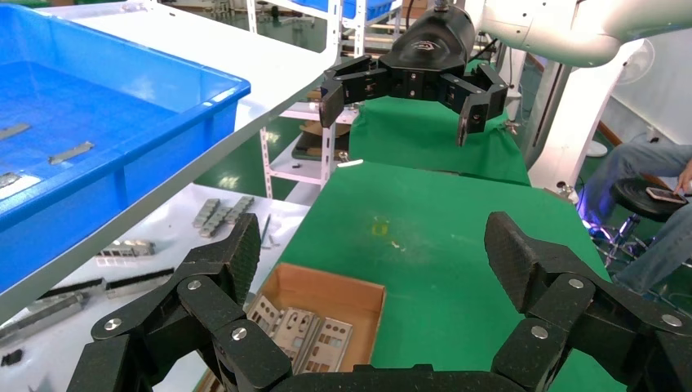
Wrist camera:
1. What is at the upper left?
It is a blue plastic bin with a few flat pieces inside.
2. Which is the far one, point (293, 218) or point (304, 362)?
It would be point (293, 218).
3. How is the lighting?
Bright and mostly even
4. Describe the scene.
A workshop is seen from a camera with black gripper fingers at the bottom of the view. Metal parts lie on a white surface and in containers beside a green work surface. Another black gripper on a white robot arm hangs over the far end, and a person is partly visible on the right.
5. What's the depth of the box at (343, 295) in this frame?
22.3 in from the camera.
6. How far from the camera would you say point (458, 256) is?
It's 26.8 in away.
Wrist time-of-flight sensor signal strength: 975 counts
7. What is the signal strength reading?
975 counts
